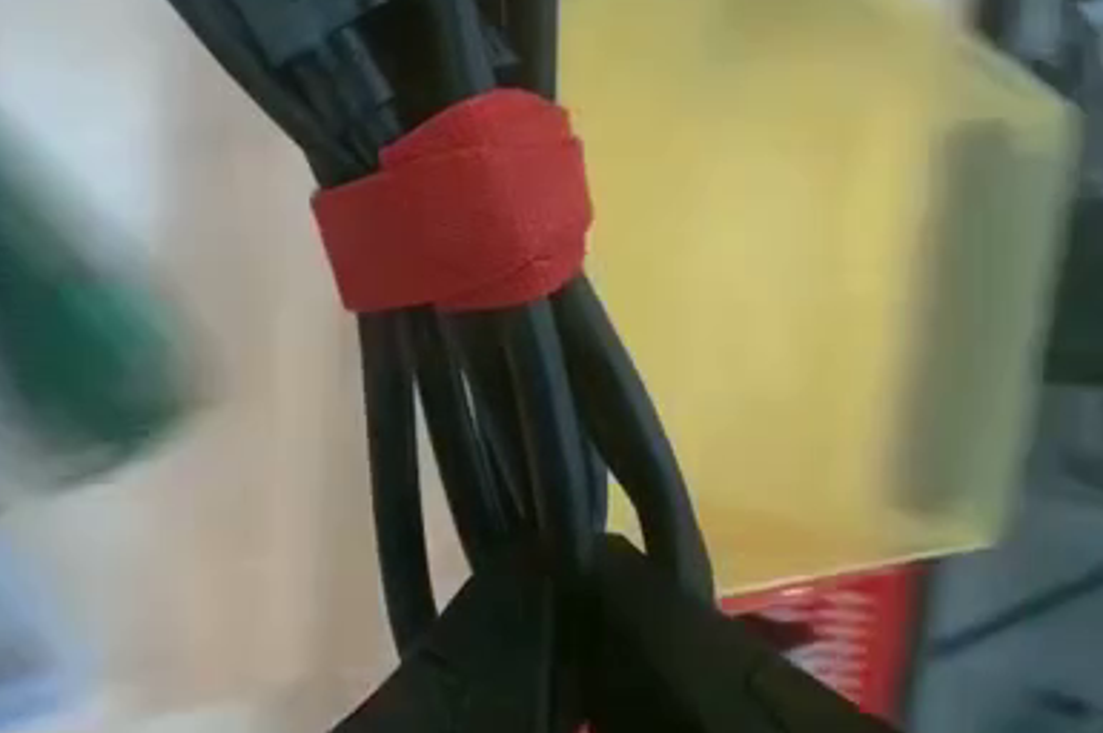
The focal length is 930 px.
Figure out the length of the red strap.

about 0.026 m

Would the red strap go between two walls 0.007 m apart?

no

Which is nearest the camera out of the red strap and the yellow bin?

the red strap

